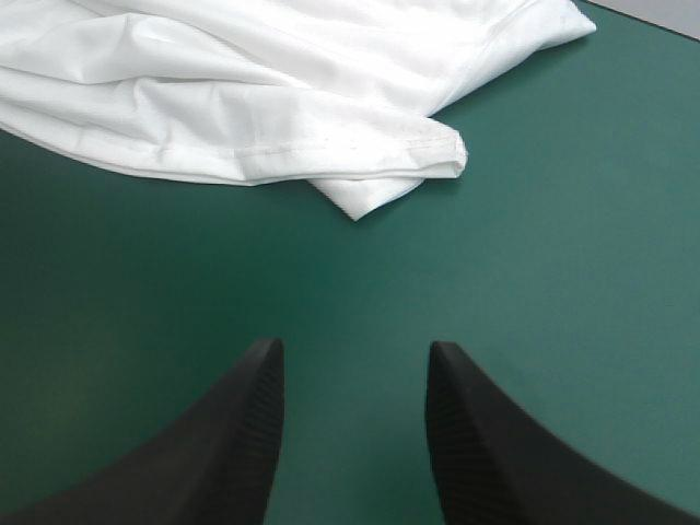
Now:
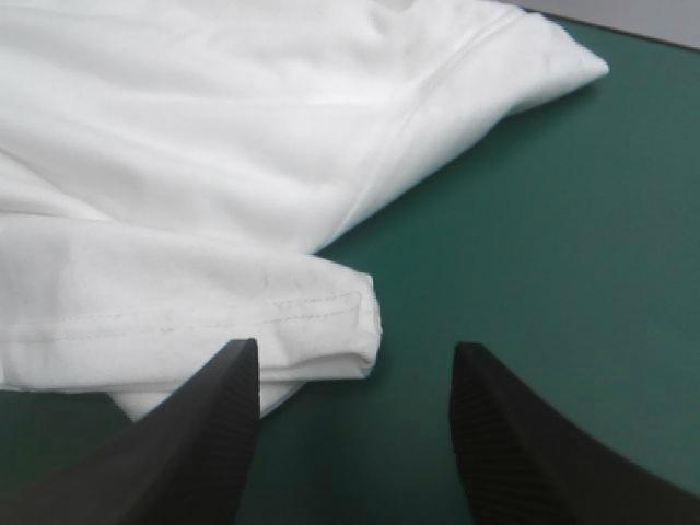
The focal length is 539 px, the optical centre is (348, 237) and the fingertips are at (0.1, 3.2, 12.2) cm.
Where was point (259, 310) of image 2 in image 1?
[399, 143]
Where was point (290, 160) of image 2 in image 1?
[416, 64]
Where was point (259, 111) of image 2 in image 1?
[396, 34]
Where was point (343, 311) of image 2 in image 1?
[446, 144]
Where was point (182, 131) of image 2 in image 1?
[349, 43]
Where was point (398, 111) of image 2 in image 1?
[480, 41]
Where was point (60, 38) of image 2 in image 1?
out of view
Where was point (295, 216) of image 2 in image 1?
[419, 95]
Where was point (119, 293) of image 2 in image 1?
[326, 128]
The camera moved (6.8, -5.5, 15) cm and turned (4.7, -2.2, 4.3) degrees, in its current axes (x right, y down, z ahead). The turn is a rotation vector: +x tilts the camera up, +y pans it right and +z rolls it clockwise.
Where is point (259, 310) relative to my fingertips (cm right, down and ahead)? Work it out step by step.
In image 1: (399, 143)
Lens distortion: small
Without the rotation = (399, 143) rotated by (-4.7, 2.2, -4.3) degrees = (414, 183)
Disparity in x = 414 - 259 = 155 px
Pixels from centre = 414 - 348 = 66 px
Depth = (focal length * move right - pixels from centre * move ahead) / disparity = (539 * 6.8 - 66 * 15) / 155 = (3665.2 - 990) / 155 = 2675.2 / 155 = 17.3 cm
Right of the camera = (x - centre x) * depth / focal length = (259 - 348) * 17.3 / 539 = -2.9 cm
Down from the camera = (y - centre y) * depth / focal length = (310 - 237) * 17.3 / 539 = 2.3 cm
From the fingertips = (right, down, depth) - fingertips = (-2.9, 2.3, 17.3) - (0.1, 3.2, 12.2) = (-3.0, -0.9, 5.1) cm
Would closing now pinch that exact spot? no
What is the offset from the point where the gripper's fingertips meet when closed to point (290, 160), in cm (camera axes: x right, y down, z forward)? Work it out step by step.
In image 1: (416, 64)
Lens distortion: small
Without the rotation = (416, 64) rotated by (-4.7, 2.2, -4.3) degrees = (424, 106)
Disparity in x = 424 - 290 = 134 px
Pixels from centre = 424 - 348 = 76 px
Depth = (focal length * move right - pixels from centre * move ahead) / disparity = (539 * 6.8 - 76 * 15) / 134 = (3665.2 - 1140) / 134 = 2525.2 / 134 = 18.8 cm
Right of the camera = (x - centre x) * depth / focal length = (290 - 348) * 18.8 / 539 = -2.0 cm
Down from the camera = (y - centre y) * depth / focal length = (160 - 237) * 18.8 / 539 = -2.7 cm
From the fingertips = (right, down, depth) - fingertips = (-2.0, -2.7, 18.8) - (0.1, 3.2, 12.2) = (-2.1, -5.9, 6.6) cm
Would closing now pinch that exact spot? no
